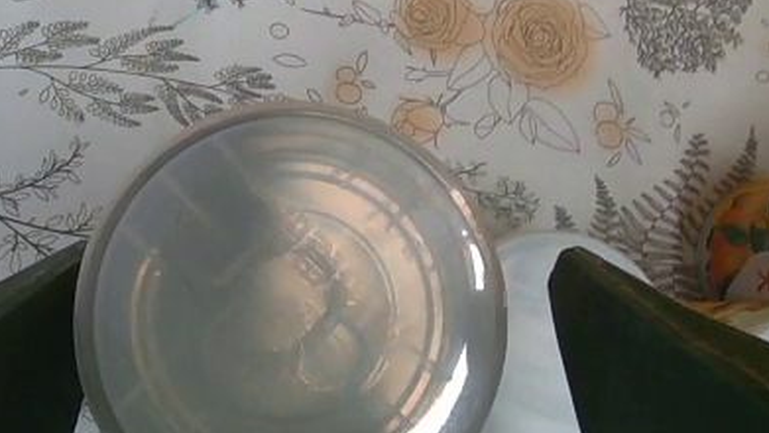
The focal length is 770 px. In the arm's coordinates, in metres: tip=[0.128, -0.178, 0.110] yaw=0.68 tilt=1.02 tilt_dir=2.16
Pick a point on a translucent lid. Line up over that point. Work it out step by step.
Translucent lid: pixel (290, 323)
Spot straight below the gripper: (321, 271)
Gap right in the picture ≈ -0.010 m
Gap up in the picture ≈ -0.009 m
Picture right, in the arm's axes = (cos(yaw), sin(yaw)) = (cos(0.68), sin(0.68)) = (0.778, 0.629)
Picture up, in the arm's axes = (-sin(yaw), cos(yaw)) = (-0.629, 0.778)
Move = gap right × picture right + gap up × picture up = -0.010 × (0.778, 0.629) + (-0.009) × (-0.629, 0.778) = (-0.002, -0.013) m
Target = tip + move = (0.128, -0.178) + (-0.002, -0.013) = (0.126, -0.191) m
Length of the move = √((-0.002)² + (-0.013)²) = 0.013 m
Lined up before the move (within 0.02 m)? 0.013 < 0.02, so yes
